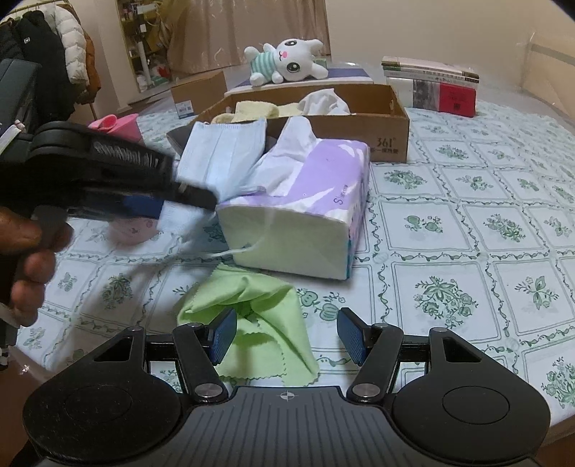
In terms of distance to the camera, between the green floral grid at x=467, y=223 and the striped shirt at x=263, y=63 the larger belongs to the striped shirt.
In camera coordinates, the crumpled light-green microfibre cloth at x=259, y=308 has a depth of seven inches.
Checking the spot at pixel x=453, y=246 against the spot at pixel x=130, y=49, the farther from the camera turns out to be the spot at pixel x=130, y=49.
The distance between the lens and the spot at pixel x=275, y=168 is eight inches.
